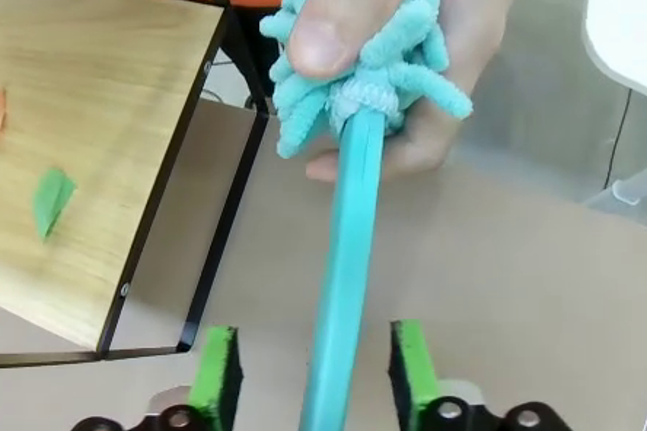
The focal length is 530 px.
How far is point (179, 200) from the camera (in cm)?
43.1
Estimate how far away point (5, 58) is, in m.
0.298
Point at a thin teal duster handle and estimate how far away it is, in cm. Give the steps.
Position in the image: (365, 130)
Endpoints: (318, 313), (360, 319)
Size in the image = sqrt((360 - 318)**2 + (319 - 313)**2) = 42 px
Real size ~ 1.2 cm
Depth = focal length * real size / size in the image = 530 * 1.2 / 42 = 15.1 cm
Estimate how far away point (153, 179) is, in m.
0.265
